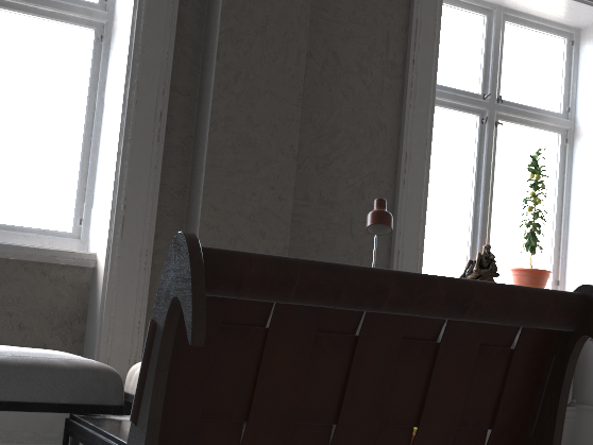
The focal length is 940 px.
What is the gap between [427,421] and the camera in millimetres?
1053

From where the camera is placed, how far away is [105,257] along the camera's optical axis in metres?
4.37

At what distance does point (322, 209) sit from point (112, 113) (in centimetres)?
116

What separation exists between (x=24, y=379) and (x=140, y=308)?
129 cm

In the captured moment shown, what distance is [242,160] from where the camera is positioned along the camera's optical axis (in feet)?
14.7

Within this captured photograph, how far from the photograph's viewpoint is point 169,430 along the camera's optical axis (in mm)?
929

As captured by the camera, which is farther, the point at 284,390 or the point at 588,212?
the point at 588,212

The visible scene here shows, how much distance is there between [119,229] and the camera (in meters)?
4.38

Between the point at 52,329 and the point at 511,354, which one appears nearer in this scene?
the point at 511,354

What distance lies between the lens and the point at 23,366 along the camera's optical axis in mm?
3132

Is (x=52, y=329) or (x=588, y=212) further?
(x=588, y=212)

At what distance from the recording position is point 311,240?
4.84 meters

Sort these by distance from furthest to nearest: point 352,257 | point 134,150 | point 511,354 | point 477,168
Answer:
1. point 477,168
2. point 352,257
3. point 134,150
4. point 511,354

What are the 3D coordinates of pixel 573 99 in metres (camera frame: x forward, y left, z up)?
(6.17, -1.83, 0.81)

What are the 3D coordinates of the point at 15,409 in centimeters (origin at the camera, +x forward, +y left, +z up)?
(309, 91, -61)

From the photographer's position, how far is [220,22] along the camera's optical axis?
4.47 metres

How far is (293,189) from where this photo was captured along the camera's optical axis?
15.8 feet

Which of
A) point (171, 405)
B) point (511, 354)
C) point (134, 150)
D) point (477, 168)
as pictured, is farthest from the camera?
point (477, 168)

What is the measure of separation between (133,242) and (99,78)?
0.94 meters

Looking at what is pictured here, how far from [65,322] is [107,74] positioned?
4.13 feet

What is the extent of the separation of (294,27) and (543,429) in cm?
376

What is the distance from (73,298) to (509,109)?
2994mm

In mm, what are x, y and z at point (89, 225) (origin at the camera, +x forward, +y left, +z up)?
(4718, 1026, -16)
